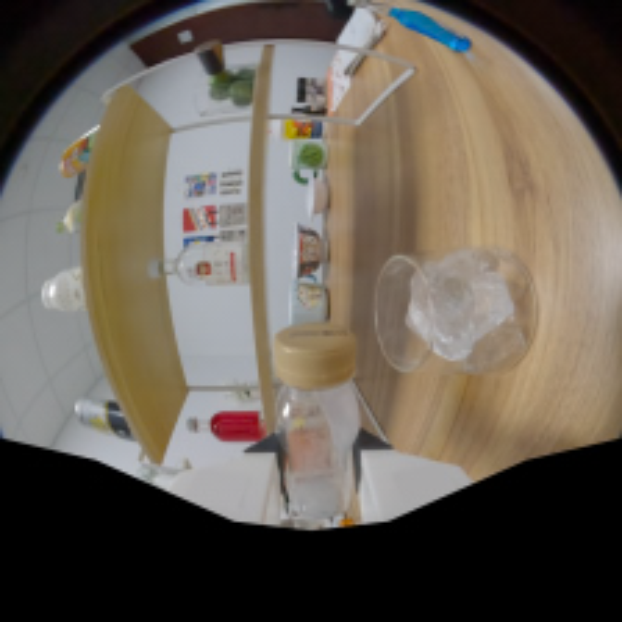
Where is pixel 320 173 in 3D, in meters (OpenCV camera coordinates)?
(0.026, -0.380, 0.585)

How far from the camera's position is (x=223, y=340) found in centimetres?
211.6

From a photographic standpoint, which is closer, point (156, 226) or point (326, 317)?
point (156, 226)

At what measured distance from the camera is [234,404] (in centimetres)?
149.2

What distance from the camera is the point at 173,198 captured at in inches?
65.72

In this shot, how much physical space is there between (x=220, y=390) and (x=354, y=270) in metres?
0.327

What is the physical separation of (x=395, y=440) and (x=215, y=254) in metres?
0.297

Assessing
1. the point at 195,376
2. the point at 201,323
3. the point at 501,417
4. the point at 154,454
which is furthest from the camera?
the point at 201,323

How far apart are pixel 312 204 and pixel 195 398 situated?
1535mm

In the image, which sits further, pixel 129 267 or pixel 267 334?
pixel 129 267

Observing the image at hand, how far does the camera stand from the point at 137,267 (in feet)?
0.801

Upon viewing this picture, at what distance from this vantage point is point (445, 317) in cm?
9.6

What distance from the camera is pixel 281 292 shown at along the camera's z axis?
2.071 m

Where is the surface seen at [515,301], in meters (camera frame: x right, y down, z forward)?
(0.107, -0.006, 0.093)

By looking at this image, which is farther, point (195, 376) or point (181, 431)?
point (195, 376)

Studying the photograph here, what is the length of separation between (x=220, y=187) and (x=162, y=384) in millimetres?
1895

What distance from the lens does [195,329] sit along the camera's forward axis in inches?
80.64

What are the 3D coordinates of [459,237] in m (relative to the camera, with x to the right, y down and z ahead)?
(0.117, -0.059, 0.158)

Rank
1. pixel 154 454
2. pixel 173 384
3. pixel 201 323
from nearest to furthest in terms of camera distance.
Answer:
pixel 154 454 → pixel 173 384 → pixel 201 323

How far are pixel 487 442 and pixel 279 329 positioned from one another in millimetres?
2086

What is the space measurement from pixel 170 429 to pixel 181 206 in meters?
1.986

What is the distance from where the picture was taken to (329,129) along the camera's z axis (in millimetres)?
492

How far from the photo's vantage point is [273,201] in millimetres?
1825
